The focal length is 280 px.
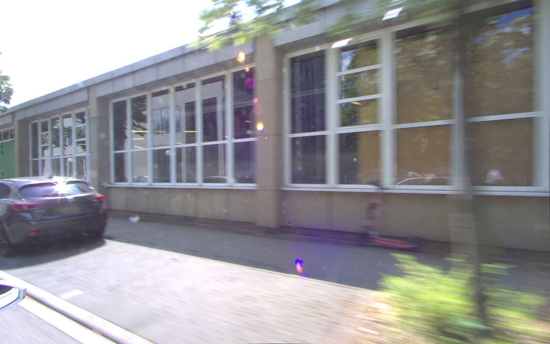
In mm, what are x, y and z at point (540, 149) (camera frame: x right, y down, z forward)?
(4176, -416, 4421)

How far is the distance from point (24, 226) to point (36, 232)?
21 cm

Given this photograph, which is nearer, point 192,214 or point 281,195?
point 281,195

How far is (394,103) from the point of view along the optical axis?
555 cm

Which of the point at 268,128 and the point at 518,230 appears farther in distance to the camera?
the point at 268,128

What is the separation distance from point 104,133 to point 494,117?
11682 millimetres

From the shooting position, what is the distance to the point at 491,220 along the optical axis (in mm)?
2058

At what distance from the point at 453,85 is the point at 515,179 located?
12.0 feet

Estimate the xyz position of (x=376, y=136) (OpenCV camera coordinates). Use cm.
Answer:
(211, -80, 584)

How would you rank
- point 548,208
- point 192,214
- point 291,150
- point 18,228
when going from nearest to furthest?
point 548,208
point 18,228
point 291,150
point 192,214

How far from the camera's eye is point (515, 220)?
4.50 metres

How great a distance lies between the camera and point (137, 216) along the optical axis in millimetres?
9825

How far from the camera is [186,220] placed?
8.54 meters

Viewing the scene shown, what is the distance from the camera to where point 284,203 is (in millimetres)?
6678

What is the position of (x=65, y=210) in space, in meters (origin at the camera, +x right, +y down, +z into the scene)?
(-4.18, 0.64, 5.59)

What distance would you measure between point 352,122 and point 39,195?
22611 mm

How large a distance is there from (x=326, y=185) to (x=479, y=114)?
4.32m

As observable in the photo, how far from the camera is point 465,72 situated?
2140 millimetres

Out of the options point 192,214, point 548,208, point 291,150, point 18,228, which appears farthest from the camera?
point 192,214

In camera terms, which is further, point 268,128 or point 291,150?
point 291,150

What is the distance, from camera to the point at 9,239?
519cm

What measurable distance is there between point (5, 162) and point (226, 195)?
17.6 m

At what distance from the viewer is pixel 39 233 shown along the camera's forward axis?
17.2 feet
